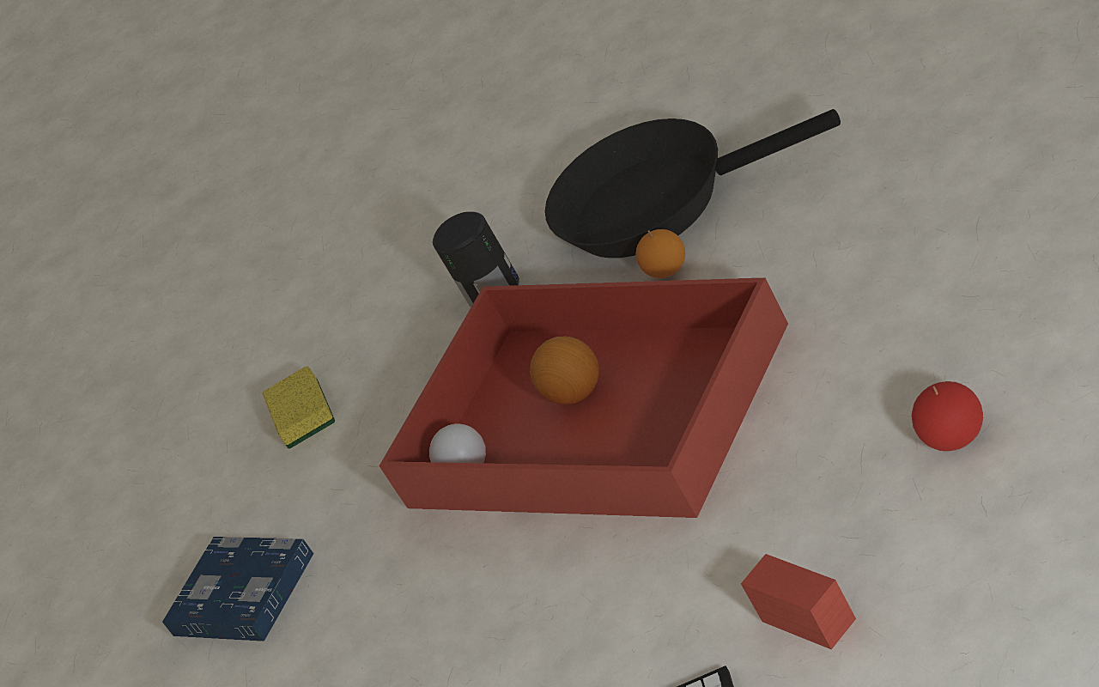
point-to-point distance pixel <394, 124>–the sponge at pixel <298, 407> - 62 cm
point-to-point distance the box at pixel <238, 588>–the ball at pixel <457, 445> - 31 cm
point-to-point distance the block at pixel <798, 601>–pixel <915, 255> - 57 cm
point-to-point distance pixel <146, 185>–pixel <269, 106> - 22 cm
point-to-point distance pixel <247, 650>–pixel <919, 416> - 84 cm
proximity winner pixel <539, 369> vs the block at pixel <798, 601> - the block at pixel <798, 601>
